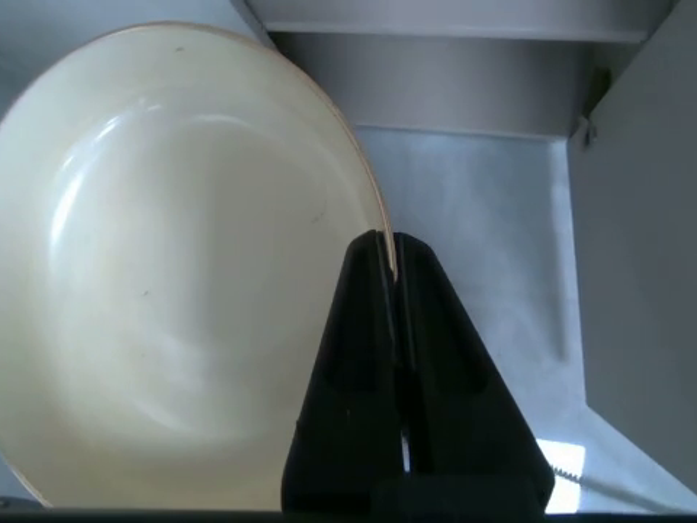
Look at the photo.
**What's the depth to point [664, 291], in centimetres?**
45.4

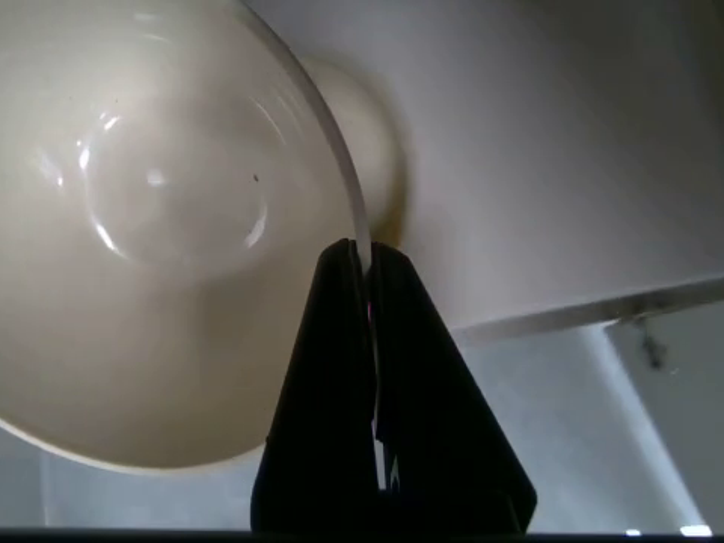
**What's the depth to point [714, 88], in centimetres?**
20.8

